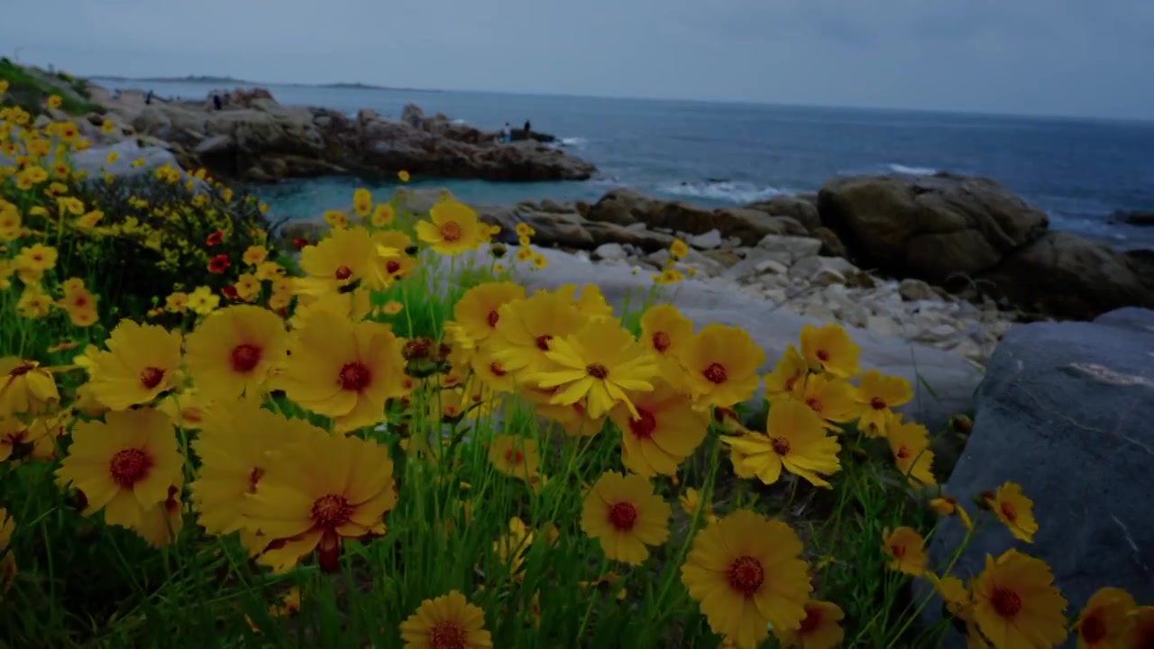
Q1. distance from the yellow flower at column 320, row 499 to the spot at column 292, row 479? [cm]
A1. 1 cm

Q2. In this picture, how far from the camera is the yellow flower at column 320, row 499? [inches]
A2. 11 in

